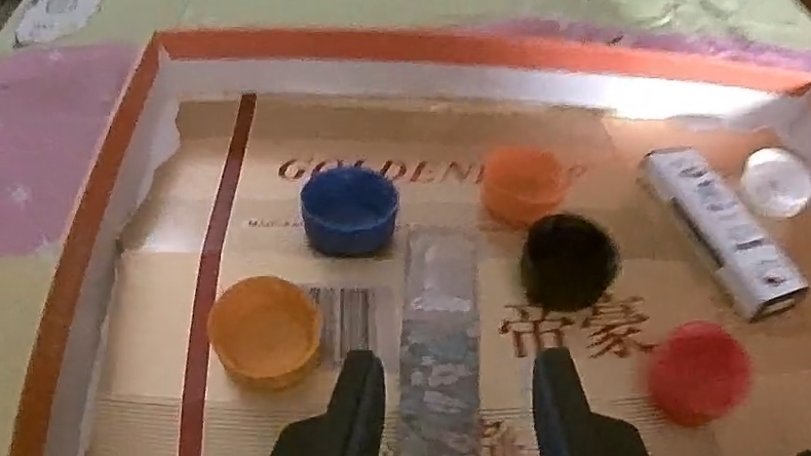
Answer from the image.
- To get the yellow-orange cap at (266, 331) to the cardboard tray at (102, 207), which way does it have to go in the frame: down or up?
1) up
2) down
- 1
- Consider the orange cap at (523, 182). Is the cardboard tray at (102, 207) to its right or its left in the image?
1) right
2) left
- 2
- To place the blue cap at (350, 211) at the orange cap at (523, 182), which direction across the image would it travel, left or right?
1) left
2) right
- 2
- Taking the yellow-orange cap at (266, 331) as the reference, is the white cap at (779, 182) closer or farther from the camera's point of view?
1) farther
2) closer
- 1
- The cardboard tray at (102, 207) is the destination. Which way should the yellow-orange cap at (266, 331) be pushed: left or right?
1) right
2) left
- 2
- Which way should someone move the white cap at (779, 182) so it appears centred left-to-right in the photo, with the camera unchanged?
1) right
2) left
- 2
